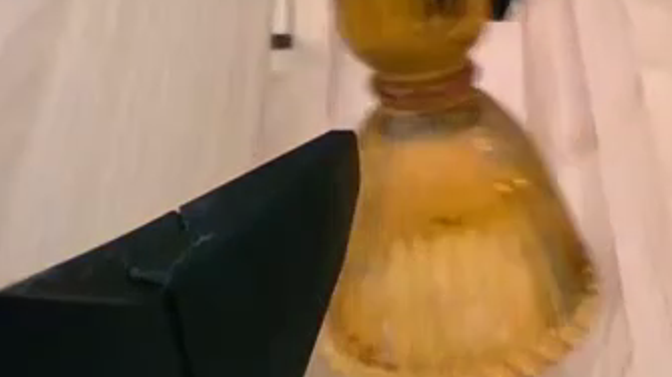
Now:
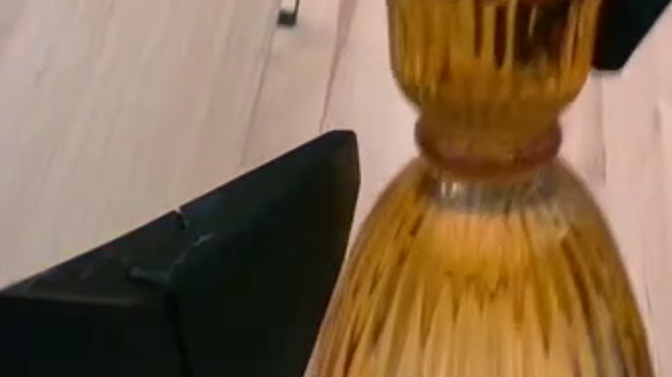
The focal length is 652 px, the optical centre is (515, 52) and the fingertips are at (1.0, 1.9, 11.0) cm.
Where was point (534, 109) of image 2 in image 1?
[449, 51]
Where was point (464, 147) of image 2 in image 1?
[403, 89]
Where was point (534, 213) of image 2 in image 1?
[466, 134]
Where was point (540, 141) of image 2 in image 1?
[458, 76]
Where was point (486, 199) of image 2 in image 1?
[425, 128]
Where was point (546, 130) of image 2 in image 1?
[462, 67]
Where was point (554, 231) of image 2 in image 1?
[486, 148]
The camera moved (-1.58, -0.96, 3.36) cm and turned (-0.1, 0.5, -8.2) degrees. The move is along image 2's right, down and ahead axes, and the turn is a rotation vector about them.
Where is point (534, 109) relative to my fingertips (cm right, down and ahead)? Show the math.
Same point in image 1: (449, 51)
Lens distortion: small
Without the rotation = (449, 51) rotated by (0.1, -0.5, 8.2) degrees = (444, 40)
Disparity in x = 444 − 534 = -90 px
Pixels from centre = 444 − 515 = -71 px
Depth = (focal length × move right − pixels from centre × move ahead) / disparity = (652 × (-1.58) − (-71) × 3.36) / (-90) = (-1030.16 − (-238.56)) / (-90) = -791.6 / (-90) = 8.8 cm
Right of the camera = (x − centre x) × depth / focal length = (534 − 515) × 8.8 / 652 = 0.3 cm
Down from the camera = (y − centre y) × depth / focal length = (109 − 52) × 8.8 / 652 = 0.8 cm
From the fingertips = (right, down, depth) − fingertips = (0.3, 0.8, 8.8) − (1.0, 1.9, 11.0) = (-0.7, -1.1, -2.2) cm
Would the fingertips close on that exact spot? no
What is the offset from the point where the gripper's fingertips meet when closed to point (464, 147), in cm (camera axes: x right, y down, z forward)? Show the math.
Same point in image 1: (403, 89)
Lens distortion: small
Without the rotation = (403, 89) rotated by (0.1, -0.5, 8.2) degrees = (393, 71)
Disparity in y = 71 − 147 = -76 px
Pixels from centre = 71 − 52 = 19 px
Depth = (focal length × move down − pixels from centre × move ahead) / disparity = (652 × (-0.96) − 19 × 3.36) / (-76) = (-625.92 − 63.84) / (-76) = -689.76 / (-76) = 9.1 cm
Right of the camera = (x − centre x) × depth / focal length = (464 − 515) × 9.1 / 652 = -0.7 cm
Down from the camera = (y − centre y) × depth / focal length = (147 − 52) × 9.1 / 652 = 1.3 cm
From the fingertips = (right, down, depth) − fingertips = (-0.7, 1.3, 9.1) − (1.0, 1.9, 11.0) = (-1.7, -0.6, -1.9) cm
Would the fingertips close on that exact spot? maybe
